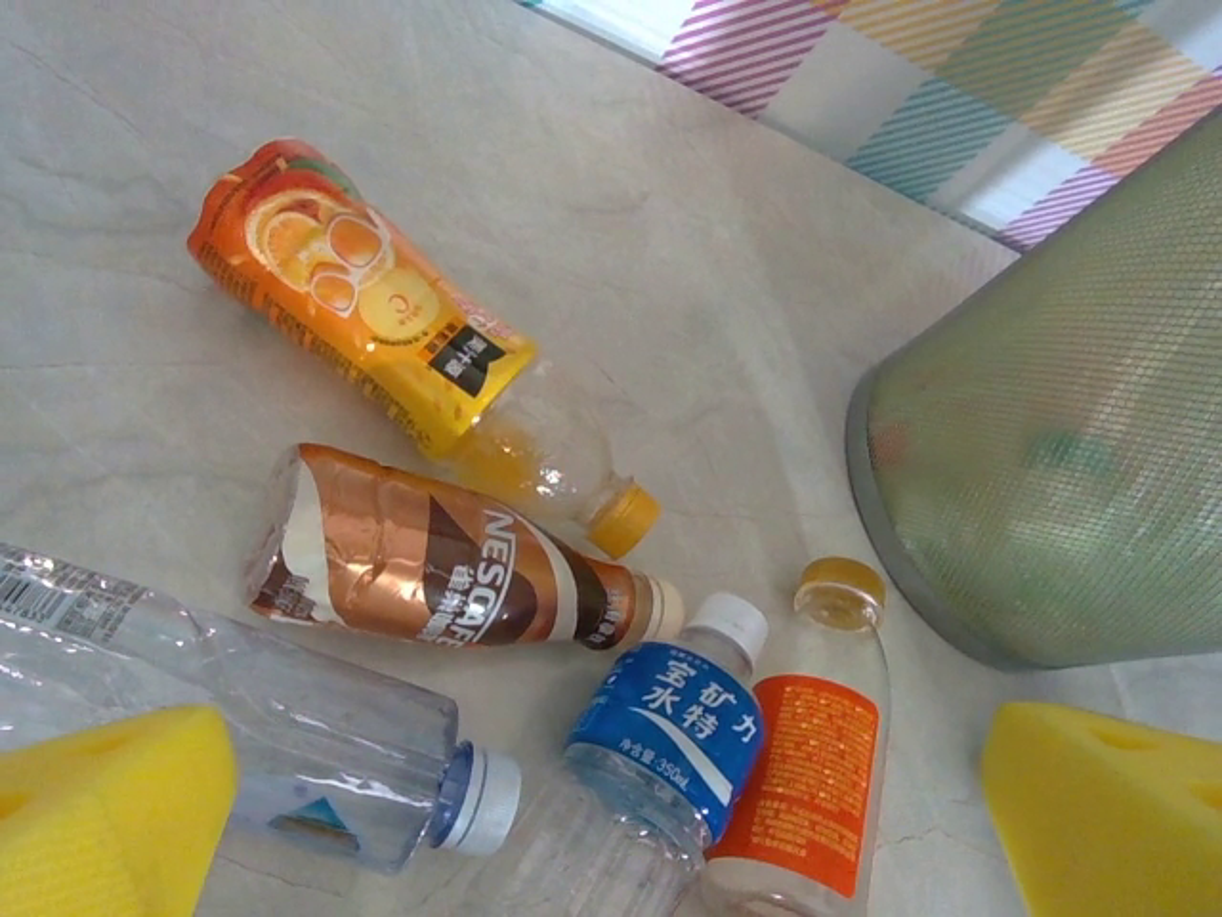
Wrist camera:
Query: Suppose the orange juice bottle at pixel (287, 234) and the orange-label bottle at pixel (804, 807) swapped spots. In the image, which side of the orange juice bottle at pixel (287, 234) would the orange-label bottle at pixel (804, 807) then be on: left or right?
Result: left
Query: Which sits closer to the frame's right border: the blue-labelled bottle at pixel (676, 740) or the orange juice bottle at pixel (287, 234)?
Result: the blue-labelled bottle
